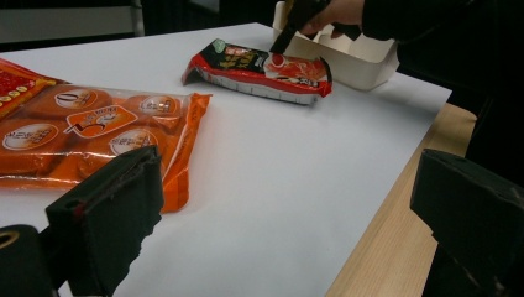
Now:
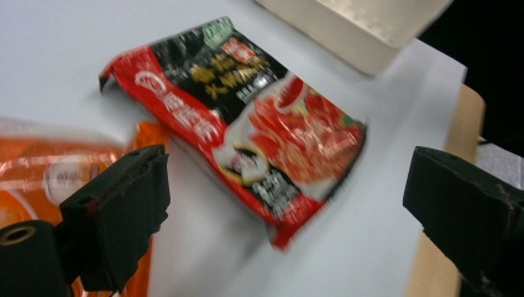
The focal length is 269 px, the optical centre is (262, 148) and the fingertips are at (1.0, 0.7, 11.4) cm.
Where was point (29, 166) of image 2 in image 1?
[130, 103]
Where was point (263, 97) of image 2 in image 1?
[266, 63]
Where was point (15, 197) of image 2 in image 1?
[124, 110]
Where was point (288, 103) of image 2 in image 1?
[280, 63]
